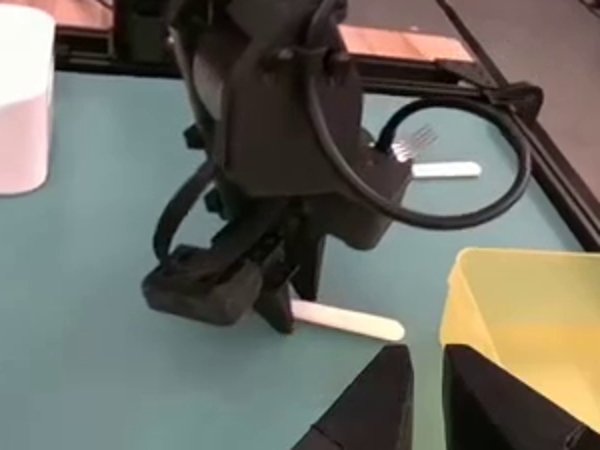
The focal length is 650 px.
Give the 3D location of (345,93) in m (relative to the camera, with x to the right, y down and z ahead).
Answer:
(0.018, -0.052, 0.260)

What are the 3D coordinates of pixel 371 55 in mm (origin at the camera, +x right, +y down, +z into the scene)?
(85, -197, 769)

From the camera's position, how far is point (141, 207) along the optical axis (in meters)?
0.51

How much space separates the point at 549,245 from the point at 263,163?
37.7 cm

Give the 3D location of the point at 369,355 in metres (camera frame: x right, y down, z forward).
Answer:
(0.046, 0.086, 0.425)

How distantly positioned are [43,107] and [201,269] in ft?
0.66

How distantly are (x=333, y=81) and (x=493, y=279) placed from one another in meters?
0.24

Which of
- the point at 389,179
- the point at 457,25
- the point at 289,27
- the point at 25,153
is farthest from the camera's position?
the point at 457,25

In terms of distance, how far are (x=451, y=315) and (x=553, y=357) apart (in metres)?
0.10

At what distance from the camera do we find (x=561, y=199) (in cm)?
59.3

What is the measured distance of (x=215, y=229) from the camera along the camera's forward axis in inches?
19.60

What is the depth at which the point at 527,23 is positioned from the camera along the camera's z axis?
340.6cm

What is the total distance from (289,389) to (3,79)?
33.4 centimetres

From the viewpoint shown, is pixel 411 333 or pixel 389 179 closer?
pixel 389 179

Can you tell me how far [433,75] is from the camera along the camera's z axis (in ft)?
2.46

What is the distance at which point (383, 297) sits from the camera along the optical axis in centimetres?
47.0

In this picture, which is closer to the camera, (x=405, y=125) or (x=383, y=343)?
(x=383, y=343)

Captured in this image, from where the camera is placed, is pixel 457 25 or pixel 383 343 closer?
pixel 383 343

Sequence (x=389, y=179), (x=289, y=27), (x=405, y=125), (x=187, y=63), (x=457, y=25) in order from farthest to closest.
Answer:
(x=457, y=25)
(x=405, y=125)
(x=389, y=179)
(x=187, y=63)
(x=289, y=27)

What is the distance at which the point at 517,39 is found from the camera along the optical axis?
320.3 cm

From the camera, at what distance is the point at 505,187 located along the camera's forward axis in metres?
0.61

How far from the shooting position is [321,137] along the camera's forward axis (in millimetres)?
257

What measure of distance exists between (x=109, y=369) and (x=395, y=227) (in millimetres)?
255
